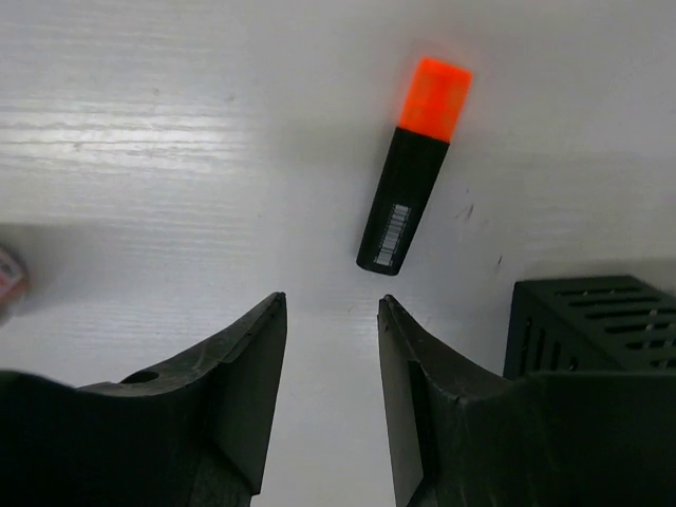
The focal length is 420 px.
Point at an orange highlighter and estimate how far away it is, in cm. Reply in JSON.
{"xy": [424, 132], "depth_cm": 19.3}
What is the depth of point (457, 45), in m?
0.197
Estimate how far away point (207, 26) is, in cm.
18.2
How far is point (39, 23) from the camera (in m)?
0.175
